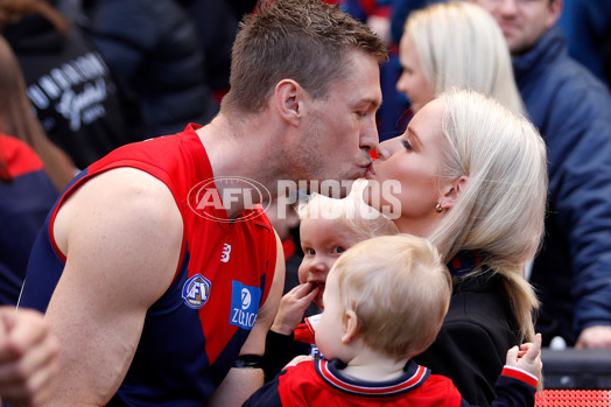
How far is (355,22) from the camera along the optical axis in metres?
2.63

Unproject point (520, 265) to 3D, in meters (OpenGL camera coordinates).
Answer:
(0.60, -0.17, -2.57)

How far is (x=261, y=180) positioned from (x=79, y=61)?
2346mm

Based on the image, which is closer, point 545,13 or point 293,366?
point 293,366

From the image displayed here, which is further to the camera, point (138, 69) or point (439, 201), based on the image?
point (138, 69)

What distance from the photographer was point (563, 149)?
397 cm

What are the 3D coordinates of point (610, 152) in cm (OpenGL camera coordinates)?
(130, 22, -393)

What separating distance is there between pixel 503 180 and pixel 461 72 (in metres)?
1.51

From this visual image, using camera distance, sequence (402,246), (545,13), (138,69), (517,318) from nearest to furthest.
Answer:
(402,246) → (517,318) → (545,13) → (138,69)

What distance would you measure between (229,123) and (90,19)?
318 centimetres

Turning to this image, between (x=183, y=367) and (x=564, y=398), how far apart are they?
1221 millimetres

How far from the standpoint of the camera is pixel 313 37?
8.36 feet

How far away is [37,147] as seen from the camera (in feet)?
12.6

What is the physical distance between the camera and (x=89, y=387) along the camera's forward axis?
85.4 inches

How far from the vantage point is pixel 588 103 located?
4007 mm

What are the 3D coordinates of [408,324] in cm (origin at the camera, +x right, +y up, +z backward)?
(23, -27, -207)

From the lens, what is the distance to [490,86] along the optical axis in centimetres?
387

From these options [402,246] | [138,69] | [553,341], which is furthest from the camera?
[138,69]

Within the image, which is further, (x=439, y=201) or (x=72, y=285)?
(x=439, y=201)

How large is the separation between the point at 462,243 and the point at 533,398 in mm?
461

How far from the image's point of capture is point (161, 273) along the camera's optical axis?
86.9 inches

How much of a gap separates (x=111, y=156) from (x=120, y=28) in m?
2.92

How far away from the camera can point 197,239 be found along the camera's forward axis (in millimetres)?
2355
